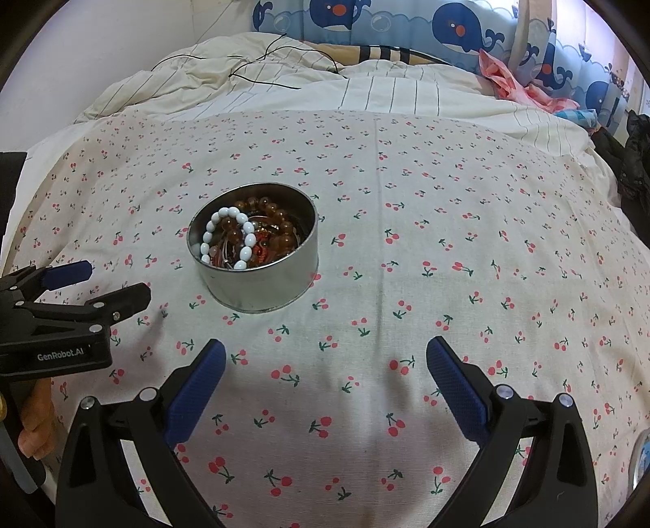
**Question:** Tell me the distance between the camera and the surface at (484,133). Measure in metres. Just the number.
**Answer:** 0.354

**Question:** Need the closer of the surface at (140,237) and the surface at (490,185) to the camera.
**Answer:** surface at (140,237)

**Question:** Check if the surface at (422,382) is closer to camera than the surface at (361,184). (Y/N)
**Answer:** Y

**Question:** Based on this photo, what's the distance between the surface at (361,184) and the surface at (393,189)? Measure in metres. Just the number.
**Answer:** 0.035

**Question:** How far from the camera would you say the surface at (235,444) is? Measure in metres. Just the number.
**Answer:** 0.117

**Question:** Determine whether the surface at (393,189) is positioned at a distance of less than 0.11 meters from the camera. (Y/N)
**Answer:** N

